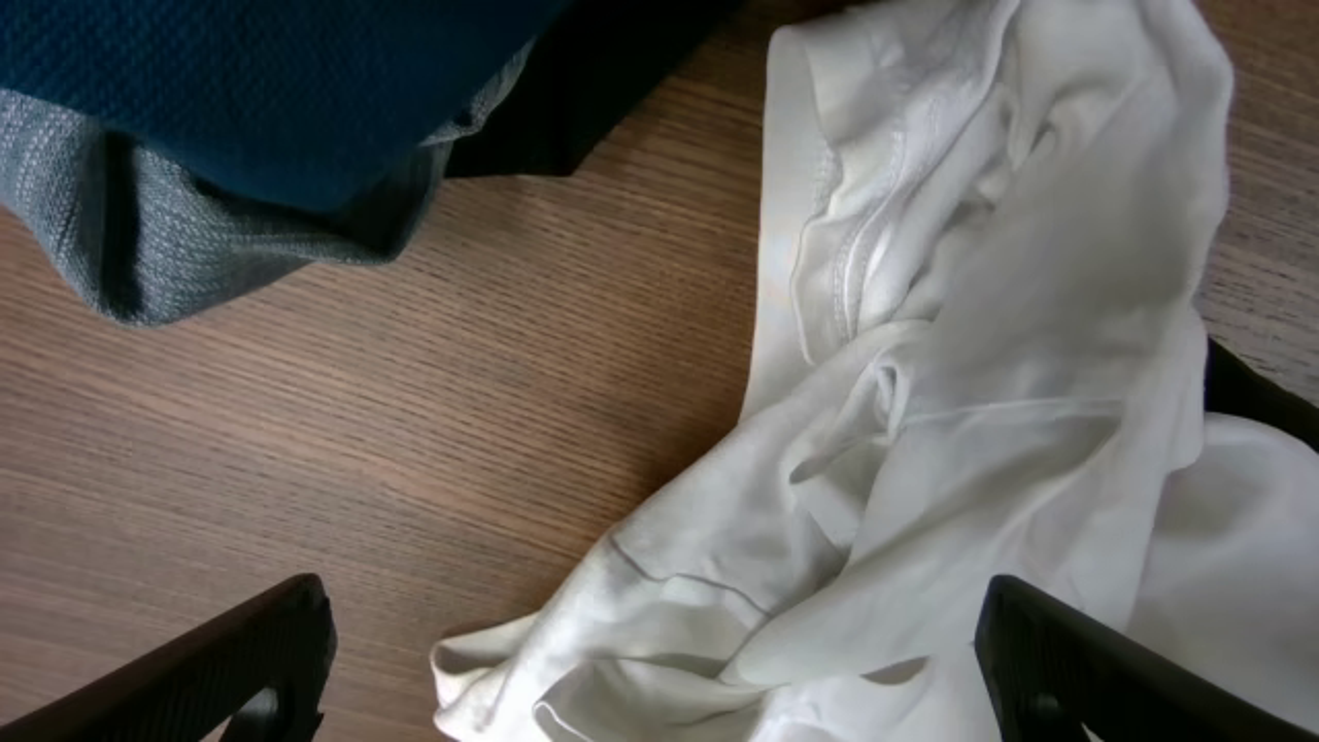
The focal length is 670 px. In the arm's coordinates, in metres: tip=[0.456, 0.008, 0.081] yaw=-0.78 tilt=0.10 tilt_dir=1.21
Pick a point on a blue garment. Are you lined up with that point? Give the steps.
Blue garment: pixel (285, 93)
Spot straight below the gripper: (671, 378)
Gap right in the picture ≈ -0.046 m
Gap up in the picture ≈ 0.069 m
Picture right, in the arm's axes = (cos(yaw), sin(yaw)) = (cos(-0.78), sin(-0.78)) = (0.711, -0.703)
Picture up, in the arm's axes = (-sin(yaw), cos(yaw)) = (0.703, 0.711)
Move = gap right · picture right + gap up · picture up = -0.046 · (0.711, -0.703) + 0.069 · (0.703, 0.711) = (0.016, 0.081) m
New position = tip + move = (0.456, 0.008) + (0.016, 0.081) = (0.472, 0.089) m
Distance to move = √(0.016² + 0.081²) = 0.083 m
Lined up (within 0.02 m)? 0.083 ≥ 0.02, so no
